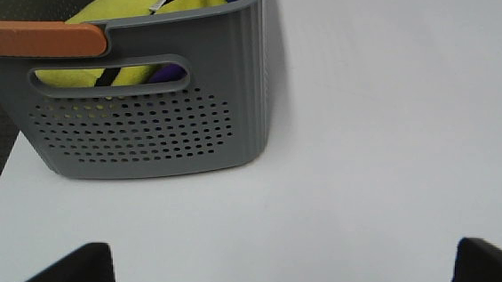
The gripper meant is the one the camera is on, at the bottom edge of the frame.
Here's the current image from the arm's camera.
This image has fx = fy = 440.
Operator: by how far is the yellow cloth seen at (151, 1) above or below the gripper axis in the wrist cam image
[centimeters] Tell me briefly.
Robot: Estimate: 6 cm up.
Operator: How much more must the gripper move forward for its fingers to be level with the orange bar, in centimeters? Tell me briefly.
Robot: About 19 cm.
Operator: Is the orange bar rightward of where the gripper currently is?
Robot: No.
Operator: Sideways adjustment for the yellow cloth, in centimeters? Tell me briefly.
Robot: Just about 13 cm to the left.
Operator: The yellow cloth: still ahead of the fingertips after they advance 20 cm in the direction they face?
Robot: Yes.
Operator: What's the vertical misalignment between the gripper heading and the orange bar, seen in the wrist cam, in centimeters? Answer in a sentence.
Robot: Jog 4 cm up.
